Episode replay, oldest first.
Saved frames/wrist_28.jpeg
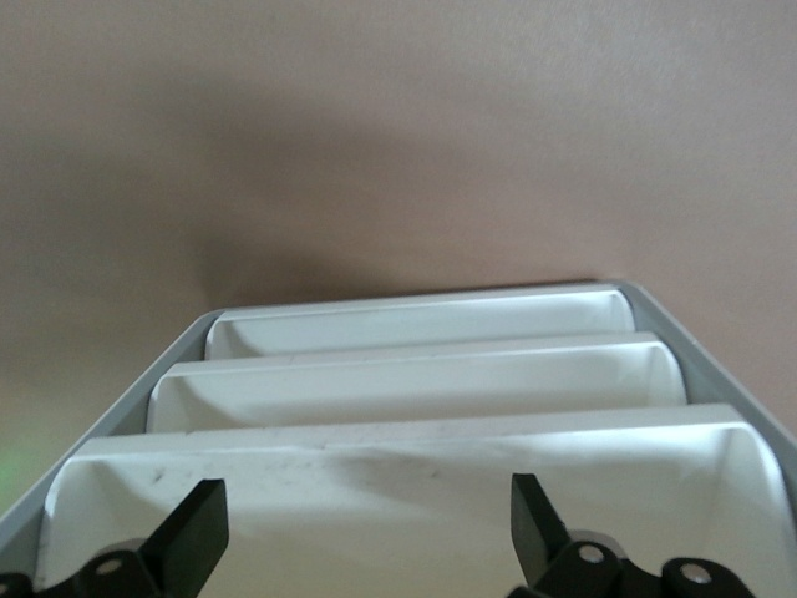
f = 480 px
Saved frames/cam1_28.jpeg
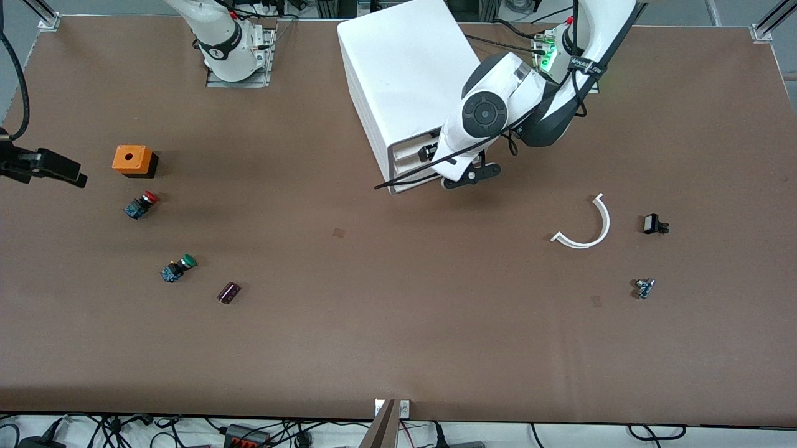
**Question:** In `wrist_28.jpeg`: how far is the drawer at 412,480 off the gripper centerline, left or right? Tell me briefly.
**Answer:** For the drawer at 412,480: 1.4 centimeters right.

